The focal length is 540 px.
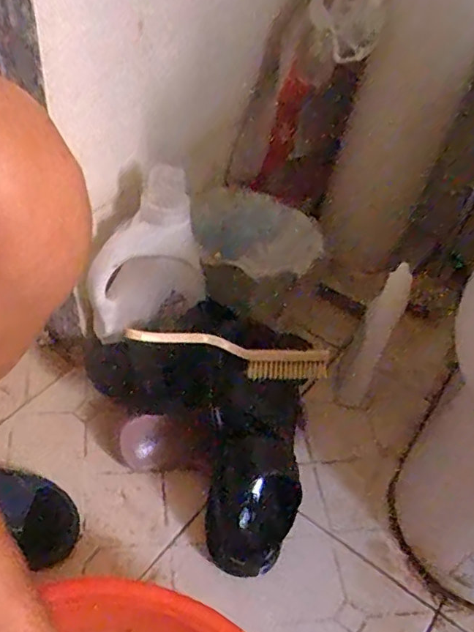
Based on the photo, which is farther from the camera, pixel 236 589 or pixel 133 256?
pixel 133 256

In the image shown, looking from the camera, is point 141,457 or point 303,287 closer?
point 141,457

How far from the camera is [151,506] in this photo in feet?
2.166

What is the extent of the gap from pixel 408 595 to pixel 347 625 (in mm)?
88

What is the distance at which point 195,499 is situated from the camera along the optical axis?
0.661 meters

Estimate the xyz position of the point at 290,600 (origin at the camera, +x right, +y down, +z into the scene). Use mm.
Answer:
(63, 331, 606)

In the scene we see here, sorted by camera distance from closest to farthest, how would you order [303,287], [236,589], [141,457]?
[236,589] → [141,457] → [303,287]

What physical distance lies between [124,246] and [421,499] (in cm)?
47.7

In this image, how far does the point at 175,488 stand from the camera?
668mm

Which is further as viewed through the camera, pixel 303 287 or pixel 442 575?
pixel 303 287

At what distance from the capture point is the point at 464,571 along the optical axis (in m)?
0.613

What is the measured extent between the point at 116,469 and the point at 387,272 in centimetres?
41.6

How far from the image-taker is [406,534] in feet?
2.186

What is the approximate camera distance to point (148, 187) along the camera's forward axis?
0.660 metres

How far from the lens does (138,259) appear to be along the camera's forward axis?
2.248 feet

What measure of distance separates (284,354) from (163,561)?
11.52 inches

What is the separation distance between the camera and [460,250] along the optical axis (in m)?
0.540

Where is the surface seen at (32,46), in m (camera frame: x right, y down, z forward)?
(-0.197, -0.253, 0.541)

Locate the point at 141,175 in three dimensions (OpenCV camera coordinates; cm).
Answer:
(-13.0, -18.4, 75.1)

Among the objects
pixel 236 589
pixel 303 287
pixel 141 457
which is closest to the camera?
pixel 236 589

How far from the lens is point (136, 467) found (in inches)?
26.80

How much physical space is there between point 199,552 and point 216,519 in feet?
0.146

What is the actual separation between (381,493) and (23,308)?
52.7 cm
